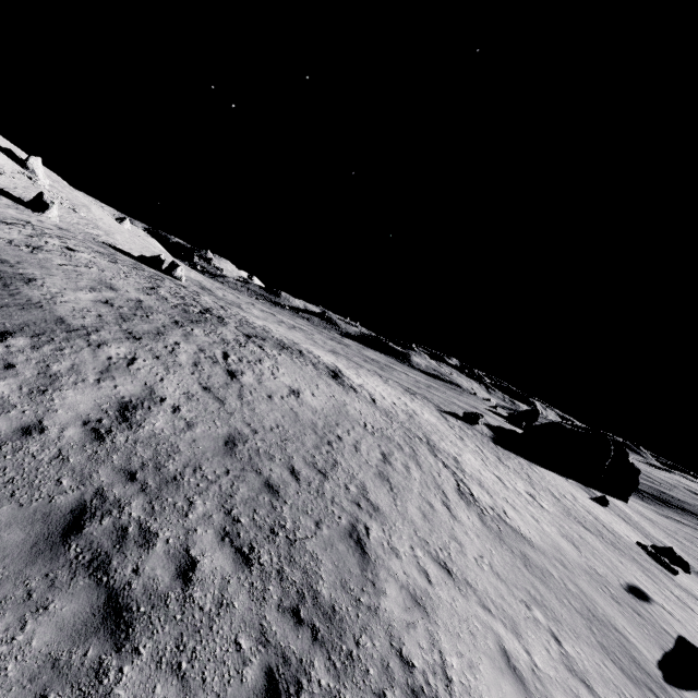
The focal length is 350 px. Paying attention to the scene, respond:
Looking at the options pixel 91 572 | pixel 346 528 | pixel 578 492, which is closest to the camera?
pixel 91 572

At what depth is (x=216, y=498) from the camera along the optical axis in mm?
7488

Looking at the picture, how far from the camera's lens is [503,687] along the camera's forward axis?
693 centimetres

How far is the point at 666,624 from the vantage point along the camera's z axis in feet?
51.7

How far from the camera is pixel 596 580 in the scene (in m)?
15.8

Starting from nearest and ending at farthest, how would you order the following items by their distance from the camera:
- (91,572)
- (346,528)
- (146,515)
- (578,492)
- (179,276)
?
(91,572) → (146,515) → (346,528) → (578,492) → (179,276)

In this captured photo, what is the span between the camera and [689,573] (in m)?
20.6

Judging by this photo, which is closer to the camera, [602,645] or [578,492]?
[602,645]

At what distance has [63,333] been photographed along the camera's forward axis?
10.3 m

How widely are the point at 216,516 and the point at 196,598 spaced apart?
172cm

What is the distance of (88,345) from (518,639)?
14.0 meters

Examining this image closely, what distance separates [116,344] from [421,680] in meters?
11.8

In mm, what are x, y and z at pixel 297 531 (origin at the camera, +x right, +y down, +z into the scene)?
(-1154, 4071, 7777)

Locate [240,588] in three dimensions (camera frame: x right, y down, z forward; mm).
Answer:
(-1847, 4075, 5941)

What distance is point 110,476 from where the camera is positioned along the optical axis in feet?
22.2

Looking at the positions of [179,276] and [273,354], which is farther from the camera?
[179,276]

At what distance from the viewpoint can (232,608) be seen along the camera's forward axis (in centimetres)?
558

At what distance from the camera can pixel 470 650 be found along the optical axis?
7.32m

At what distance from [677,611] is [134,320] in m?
30.8

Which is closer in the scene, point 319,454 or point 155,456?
point 155,456

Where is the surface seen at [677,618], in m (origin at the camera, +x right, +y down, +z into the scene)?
(16.47, 13.52, 17.48)

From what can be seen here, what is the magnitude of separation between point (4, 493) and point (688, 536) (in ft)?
264

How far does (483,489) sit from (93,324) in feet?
61.9
